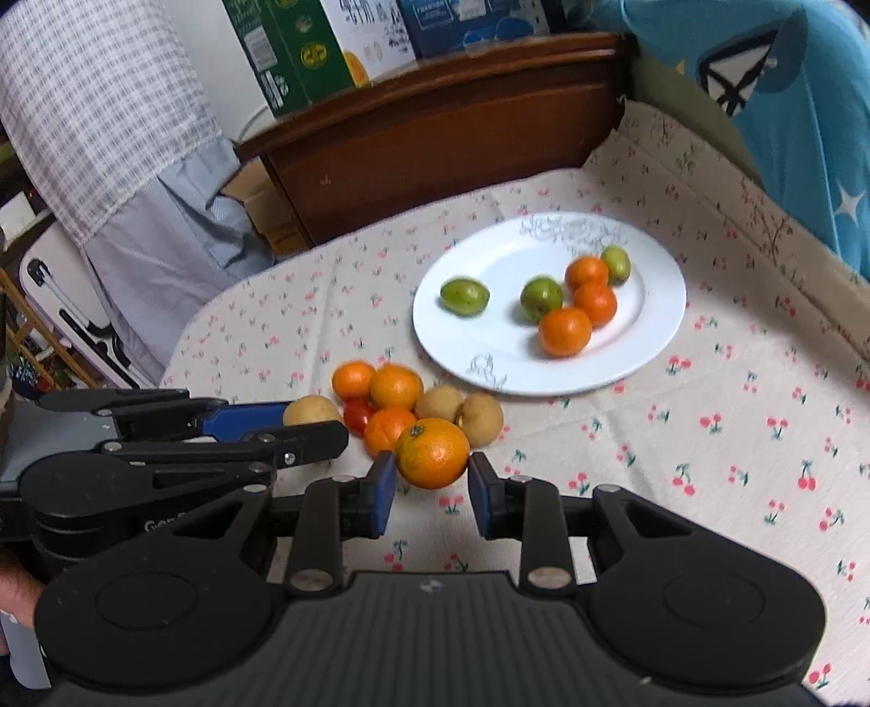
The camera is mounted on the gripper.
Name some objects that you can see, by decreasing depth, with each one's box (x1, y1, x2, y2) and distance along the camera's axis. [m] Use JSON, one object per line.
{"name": "cardboard box", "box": [222, 159, 308, 256], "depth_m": 0.625}
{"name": "brown wooden headboard", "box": [237, 34, 636, 245], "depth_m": 0.403}
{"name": "green box", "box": [223, 0, 310, 117], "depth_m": 0.327}
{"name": "green box", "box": [260, 0, 355, 102], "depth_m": 0.313}
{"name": "green fruit", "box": [440, 278, 490, 317], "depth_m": 0.286}
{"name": "white plate", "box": [413, 213, 686, 396], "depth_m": 0.265}
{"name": "green fruit", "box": [601, 245, 631, 284], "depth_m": 0.262}
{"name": "green fruit", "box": [520, 276, 563, 324], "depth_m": 0.256}
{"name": "red cherry tomato", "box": [343, 398, 375, 437], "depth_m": 0.255}
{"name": "brown potato", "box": [456, 392, 504, 448], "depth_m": 0.216}

